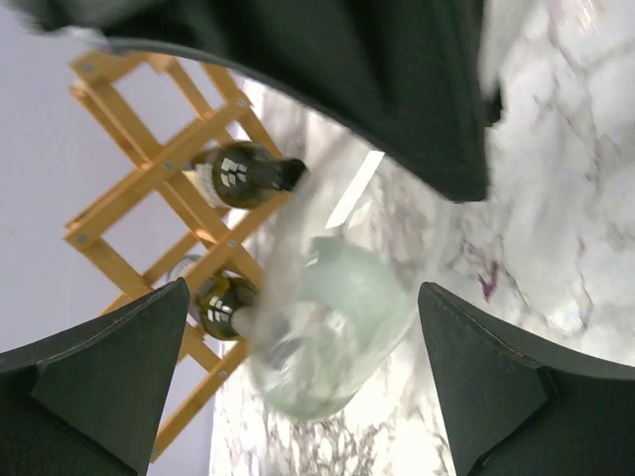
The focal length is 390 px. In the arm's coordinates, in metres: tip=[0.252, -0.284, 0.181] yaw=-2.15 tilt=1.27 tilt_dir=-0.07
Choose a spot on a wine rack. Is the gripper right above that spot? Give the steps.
Wine rack: pixel (157, 163)
Spot straight below the gripper: (534, 289)
Offset right in the picture ≈ -0.264 m
Offset up in the picture ≈ 0.122 m
Picture right, in the arm's axes = (cos(yaw), sin(yaw)) = (cos(-2.15), sin(-2.15)) = (-0.547, -0.837)
Picture up, in the arm's axes = (-sin(yaw), cos(yaw)) = (0.837, -0.547)
Move = offset right · picture right + offset up · picture up = -0.264 · (-0.547, -0.837) + 0.122 · (0.837, -0.547) = (0.247, 0.154) m
New position = tip + move = (0.252, -0.284) + (0.247, 0.154) = (0.499, -0.130) m
Length of the move = √(0.247² + 0.154²) = 0.291 m
Lined up (within 0.02 m)? 0.291 ≥ 0.02, so no
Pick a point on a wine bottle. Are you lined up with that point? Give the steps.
Wine bottle: pixel (221, 306)
Spot straight below the gripper: (534, 289)
Offset right in the picture ≈ -0.284 m
Offset up in the picture ≈ -0.020 m
Picture right, in the arm's axes = (cos(yaw), sin(yaw)) = (cos(-2.15), sin(-2.15)) = (-0.547, -0.837)
Picture up, in the arm's axes = (-sin(yaw), cos(yaw)) = (0.837, -0.547)
Move = offset right · picture right + offset up · picture up = -0.284 · (-0.547, -0.837) + (-0.020) · (0.837, -0.547) = (0.139, 0.249) m
New position = tip + move = (0.252, -0.284) + (0.139, 0.249) = (0.391, -0.035) m
Length of the move = √(0.139² + 0.249²) = 0.285 m
Lined up (within 0.02 m)? 0.285 ≥ 0.02, so no
